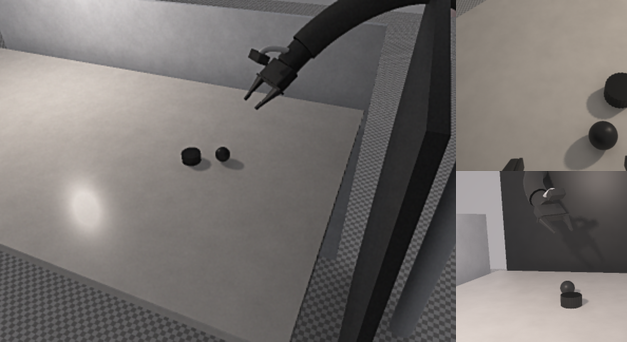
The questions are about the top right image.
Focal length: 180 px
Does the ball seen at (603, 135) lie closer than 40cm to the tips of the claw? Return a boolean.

true

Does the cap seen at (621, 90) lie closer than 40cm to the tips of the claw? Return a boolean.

true

